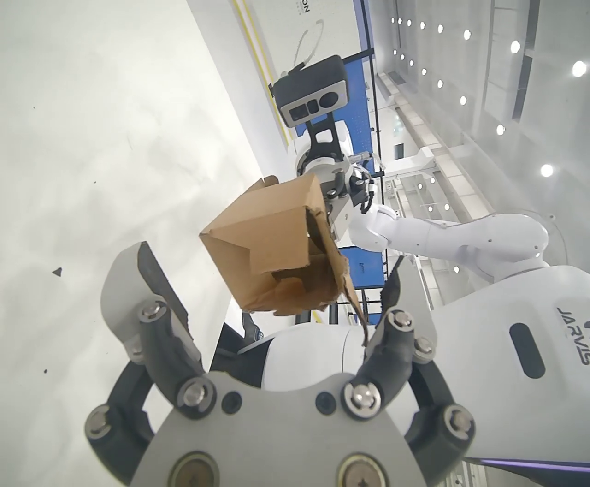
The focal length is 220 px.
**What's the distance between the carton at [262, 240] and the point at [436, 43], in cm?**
722.0 cm

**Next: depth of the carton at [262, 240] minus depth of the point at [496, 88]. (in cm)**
-343.3 cm

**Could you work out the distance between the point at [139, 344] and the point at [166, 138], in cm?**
34.6 cm

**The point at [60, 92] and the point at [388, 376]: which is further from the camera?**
The point at [60, 92]

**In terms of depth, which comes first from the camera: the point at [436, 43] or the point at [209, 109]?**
The point at [209, 109]

